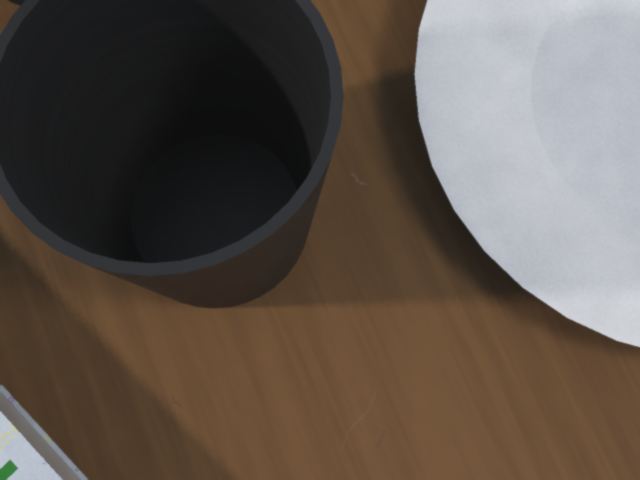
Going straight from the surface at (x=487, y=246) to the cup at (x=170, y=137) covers 11.0 cm.
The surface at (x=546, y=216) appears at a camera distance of 33.1 cm.
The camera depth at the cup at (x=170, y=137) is 34.4 cm.
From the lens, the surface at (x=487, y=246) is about 31.9 cm away.
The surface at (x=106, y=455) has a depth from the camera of 32.7 cm.
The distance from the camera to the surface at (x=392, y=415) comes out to 32.7 cm.
